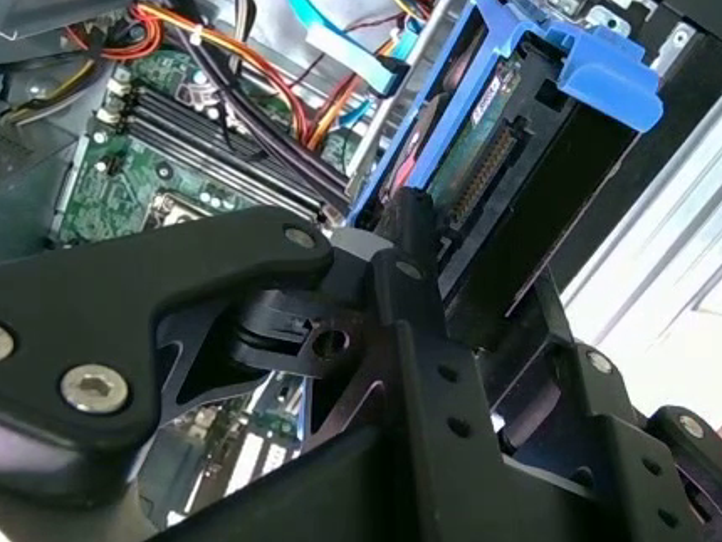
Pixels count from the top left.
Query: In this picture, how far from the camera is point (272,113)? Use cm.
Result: 40.5 cm.
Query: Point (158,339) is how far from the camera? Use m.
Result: 0.088 m.
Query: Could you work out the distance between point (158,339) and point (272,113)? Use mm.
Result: 334 mm.
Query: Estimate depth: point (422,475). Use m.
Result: 0.073 m.
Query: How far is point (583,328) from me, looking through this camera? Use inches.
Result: 19.0 in.
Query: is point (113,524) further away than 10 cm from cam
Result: No.
